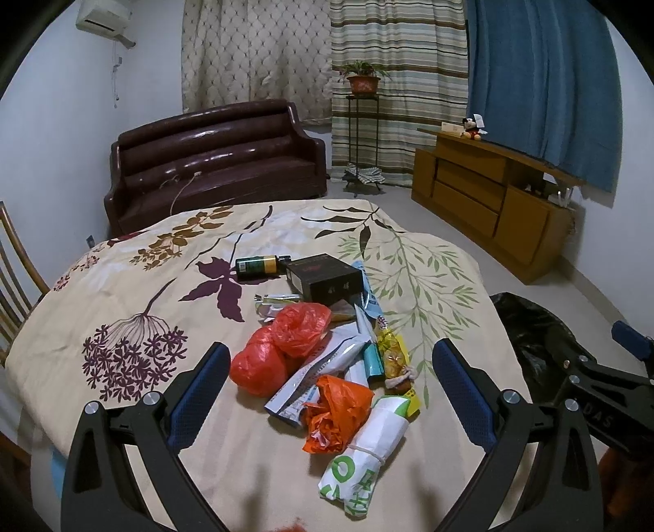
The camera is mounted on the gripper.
Q: Could you check if the red bag at x=301, y=324 is to the left or right of the floral cloth at x=139, y=309 in this image?
A: right
Q: Is the red bag at x=301, y=324 less wide than 0.08 m?
A: yes
